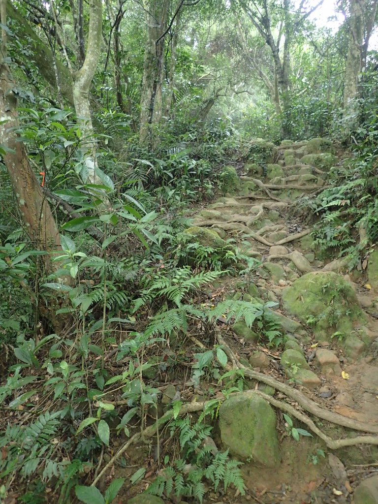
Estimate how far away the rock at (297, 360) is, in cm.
305.7
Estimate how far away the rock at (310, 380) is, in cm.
291.4
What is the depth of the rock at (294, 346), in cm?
325.2
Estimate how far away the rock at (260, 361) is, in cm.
305.5
